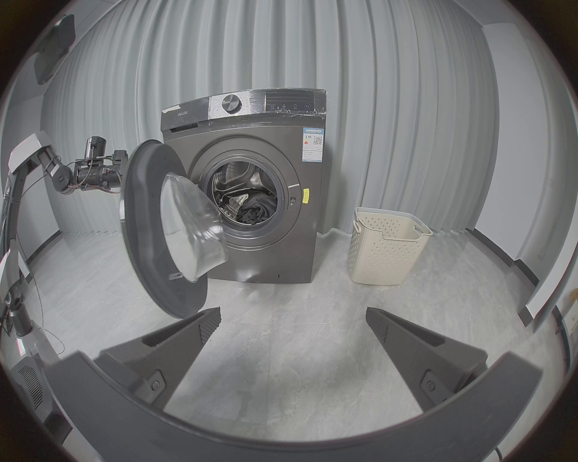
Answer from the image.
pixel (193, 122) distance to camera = 40.5 cm
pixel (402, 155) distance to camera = 92.7 cm
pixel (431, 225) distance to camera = 121.6 cm
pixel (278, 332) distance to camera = 57.3 cm
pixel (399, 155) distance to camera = 93.6 cm
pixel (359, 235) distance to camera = 70.7 cm
